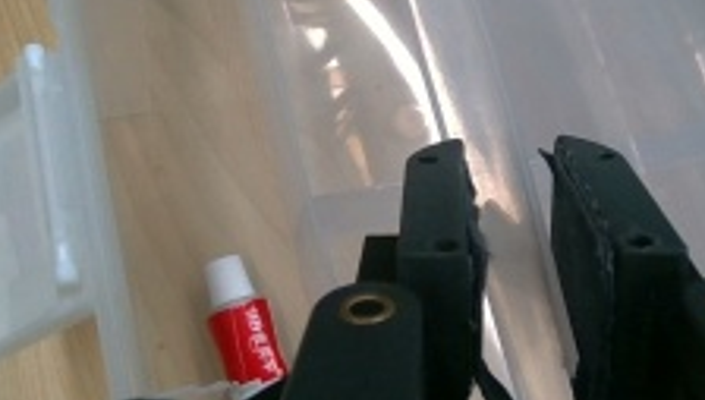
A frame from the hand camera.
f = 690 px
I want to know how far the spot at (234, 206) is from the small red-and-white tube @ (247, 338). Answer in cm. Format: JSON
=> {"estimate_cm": 6.0}
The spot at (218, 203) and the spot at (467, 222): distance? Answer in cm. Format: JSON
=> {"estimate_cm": 20.5}
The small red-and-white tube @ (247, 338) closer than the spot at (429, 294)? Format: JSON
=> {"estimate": false}
